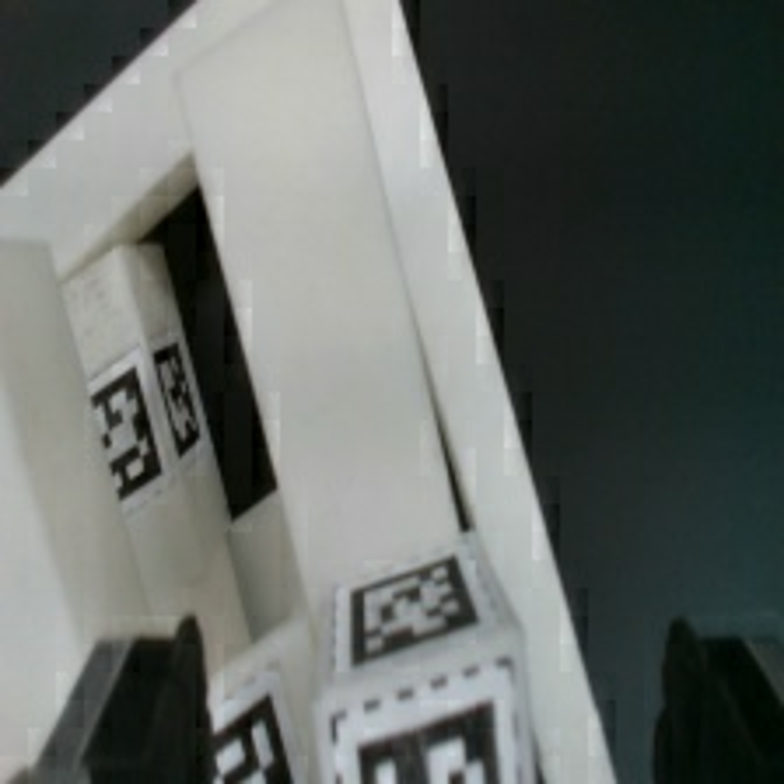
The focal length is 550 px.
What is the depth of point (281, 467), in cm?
11.0
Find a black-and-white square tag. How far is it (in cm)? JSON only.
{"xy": [120, 407], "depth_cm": 17.3}
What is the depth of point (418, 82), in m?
0.17
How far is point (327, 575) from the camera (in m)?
0.11
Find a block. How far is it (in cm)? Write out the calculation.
Position in the image: (425, 677)
Opposite edges: (322, 673), (524, 657)
Span in pixels = √((524 − 322)² + (673 − 657)²) = 203 px
True span ≈ 3.1 cm
Distance = focal length × true span ÷ span in pixels = 550 × 3.1 ÷ 203 = 8.4 cm
